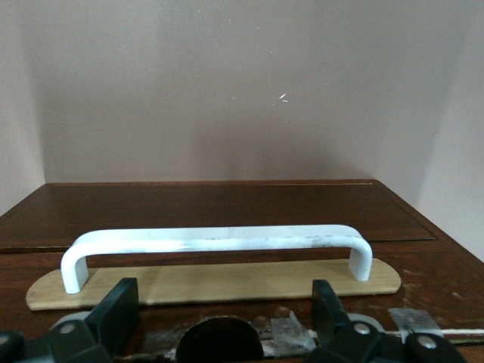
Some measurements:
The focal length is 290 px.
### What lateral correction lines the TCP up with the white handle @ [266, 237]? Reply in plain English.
The left-right offset of the white handle @ [266, 237] with respect to the end effector is 2.2 centimetres to the right.

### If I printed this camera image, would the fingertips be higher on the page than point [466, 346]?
Yes.

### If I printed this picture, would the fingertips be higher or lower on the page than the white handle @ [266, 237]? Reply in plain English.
The fingertips are lower in the picture.

